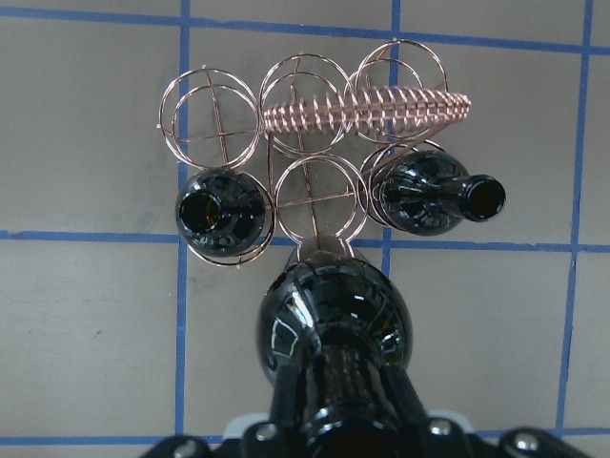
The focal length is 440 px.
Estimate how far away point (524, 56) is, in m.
0.52
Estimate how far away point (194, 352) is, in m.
0.51
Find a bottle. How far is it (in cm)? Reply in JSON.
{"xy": [424, 191], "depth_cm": 33.7}
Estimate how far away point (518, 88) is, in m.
0.52
